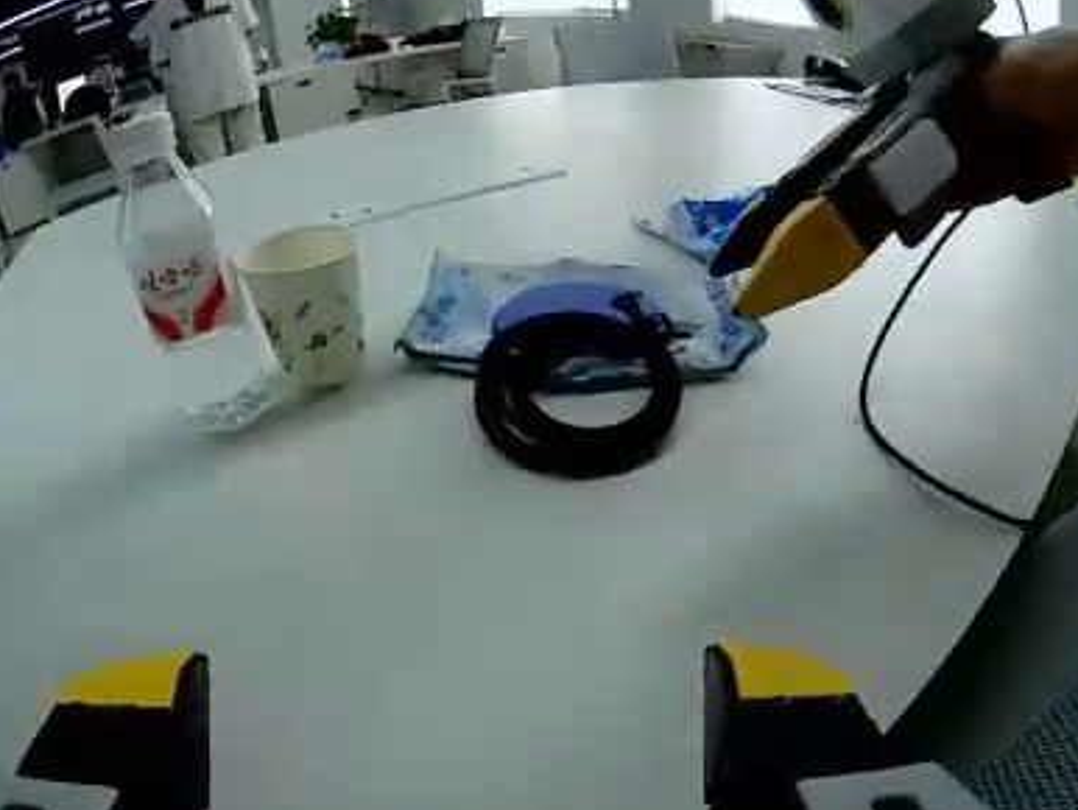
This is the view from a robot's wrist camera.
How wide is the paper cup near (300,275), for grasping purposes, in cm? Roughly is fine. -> It measures about 6 cm.
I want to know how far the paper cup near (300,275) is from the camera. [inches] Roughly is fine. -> 11 in or so.
